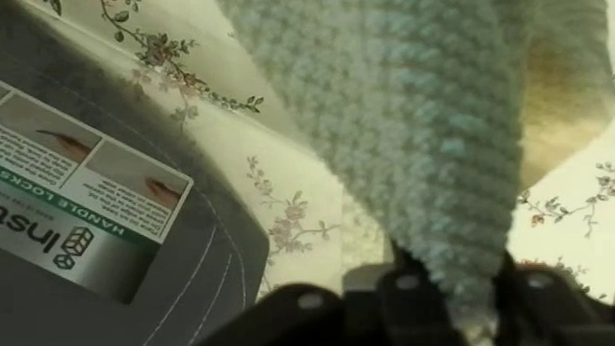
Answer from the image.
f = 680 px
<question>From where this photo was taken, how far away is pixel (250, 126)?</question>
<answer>45.8 centimeters</answer>
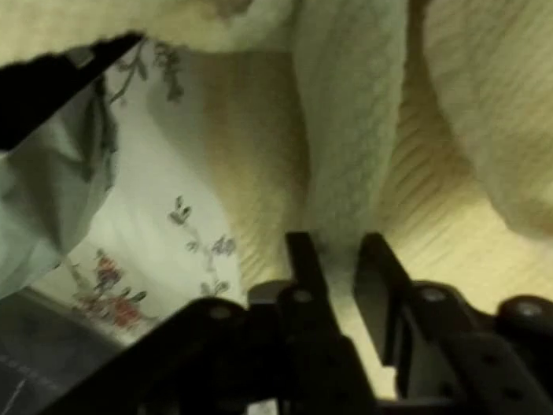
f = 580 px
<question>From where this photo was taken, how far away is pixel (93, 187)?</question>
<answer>23.7 centimeters</answer>
